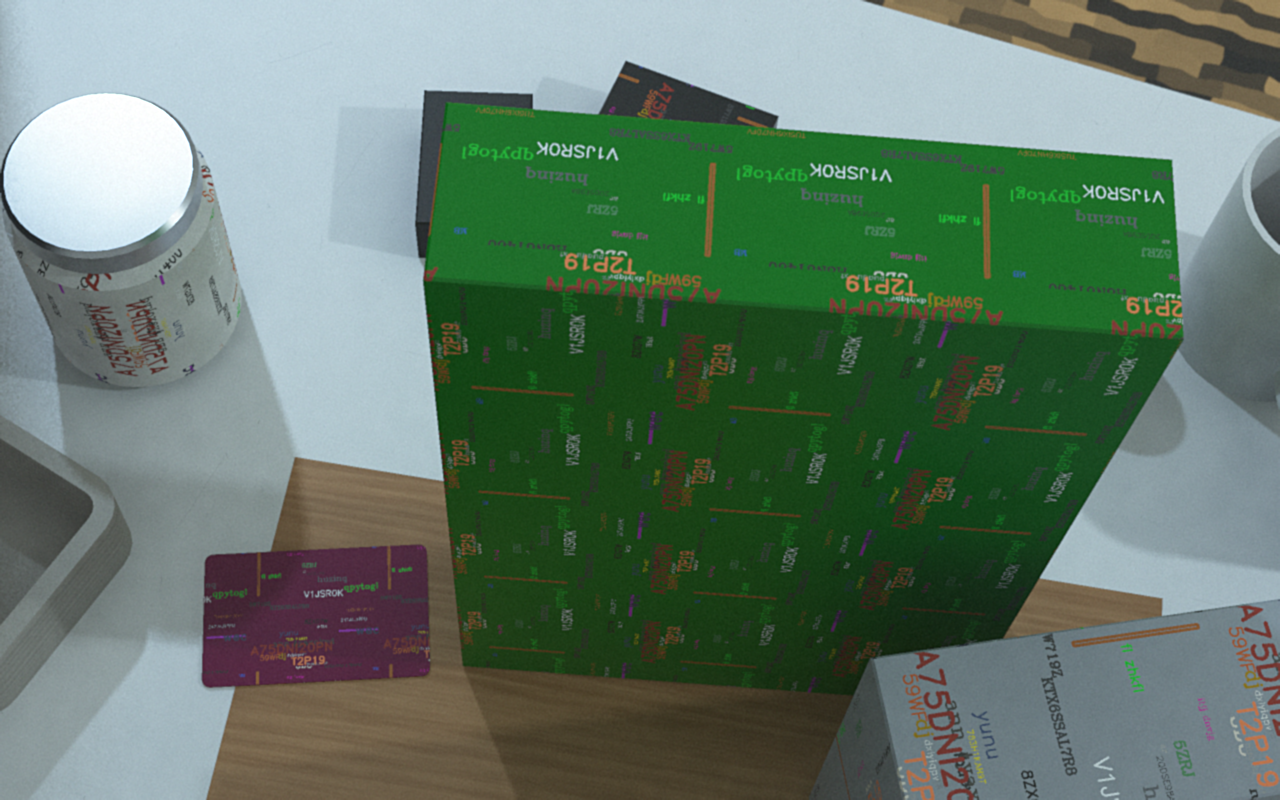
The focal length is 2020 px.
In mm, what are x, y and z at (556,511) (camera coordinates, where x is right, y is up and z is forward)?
(-26, -35, 632)

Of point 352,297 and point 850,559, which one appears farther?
point 352,297

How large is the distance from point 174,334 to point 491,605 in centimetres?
17.8

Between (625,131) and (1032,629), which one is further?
(1032,629)

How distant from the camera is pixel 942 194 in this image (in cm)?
52.4

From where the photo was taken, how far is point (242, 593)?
78.1cm

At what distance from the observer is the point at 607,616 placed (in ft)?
2.34

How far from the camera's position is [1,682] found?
74.0cm

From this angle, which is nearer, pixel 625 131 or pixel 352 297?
pixel 625 131

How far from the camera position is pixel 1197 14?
71.68 inches

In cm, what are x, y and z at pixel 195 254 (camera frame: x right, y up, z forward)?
(-16.6, 5.4, 75.6)

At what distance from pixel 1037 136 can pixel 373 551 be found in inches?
13.61

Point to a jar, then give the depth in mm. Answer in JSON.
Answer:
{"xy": [121, 238], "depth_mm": 729}

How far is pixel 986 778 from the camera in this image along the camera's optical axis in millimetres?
598

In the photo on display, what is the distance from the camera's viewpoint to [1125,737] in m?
0.60

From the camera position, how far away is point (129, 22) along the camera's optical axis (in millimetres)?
899

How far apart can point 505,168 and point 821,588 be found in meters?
0.22

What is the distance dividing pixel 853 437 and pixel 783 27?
0.39 metres
